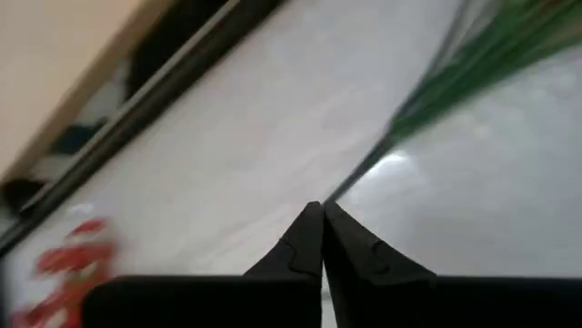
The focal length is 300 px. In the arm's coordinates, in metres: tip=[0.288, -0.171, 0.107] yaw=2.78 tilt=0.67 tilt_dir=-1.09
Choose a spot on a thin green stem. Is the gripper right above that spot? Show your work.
Thin green stem: pixel (476, 70)
Spot straight below the gripper: (390, 202)
Error right in the image ~ 0.055 m
Error up in the image ~ 0.085 m
Image right, in the arm's axes = (cos(yaw), sin(yaw)) = (cos(2.78), sin(2.78)) = (-0.935, 0.354)
Image up, in the arm's axes = (-sin(yaw), cos(yaw)) = (-0.354, -0.935)
Move = error right * image right + error up * image up = 0.055 * (-0.935, 0.354) + 0.085 * (-0.354, -0.935) = (-0.082, -0.060) m
Target = tip + move = (0.288, -0.171) + (-0.082, -0.060) = (0.206, -0.231) m
Distance to move = sqrt((-0.082)**2 + (-0.060)**2) = 0.102 m
Lined up (within 0.02 m)? 0.102 >= 0.02, so no
